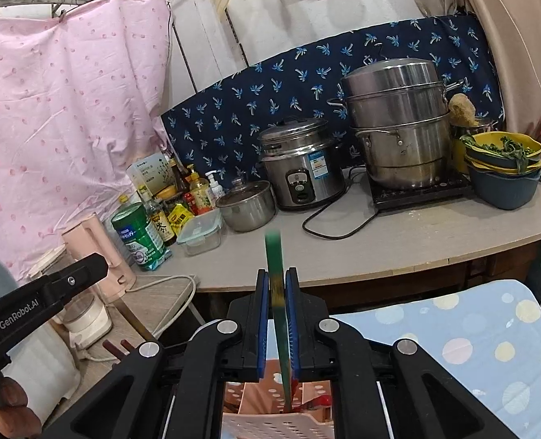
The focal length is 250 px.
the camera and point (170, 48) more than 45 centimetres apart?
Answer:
yes
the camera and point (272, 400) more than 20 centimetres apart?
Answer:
yes
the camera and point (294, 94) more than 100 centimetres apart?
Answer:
no
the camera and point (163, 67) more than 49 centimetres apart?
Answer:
yes
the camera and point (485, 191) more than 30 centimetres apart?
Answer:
yes
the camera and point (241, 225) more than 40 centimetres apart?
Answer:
yes
